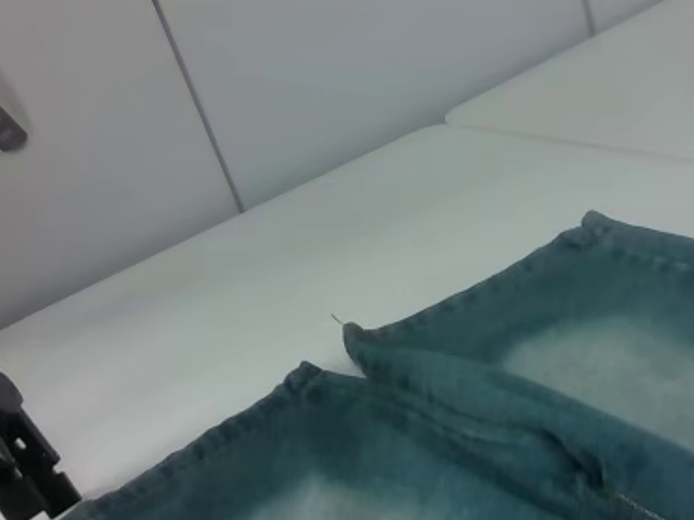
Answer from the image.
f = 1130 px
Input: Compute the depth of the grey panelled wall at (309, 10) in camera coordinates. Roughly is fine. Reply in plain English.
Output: Close to 96 centimetres.
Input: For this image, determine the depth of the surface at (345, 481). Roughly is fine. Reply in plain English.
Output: 51 centimetres from the camera.
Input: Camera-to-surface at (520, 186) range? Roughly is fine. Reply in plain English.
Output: Looks like 80 centimetres.
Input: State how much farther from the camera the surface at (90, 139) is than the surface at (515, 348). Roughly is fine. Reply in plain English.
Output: Roughly 33 centimetres.
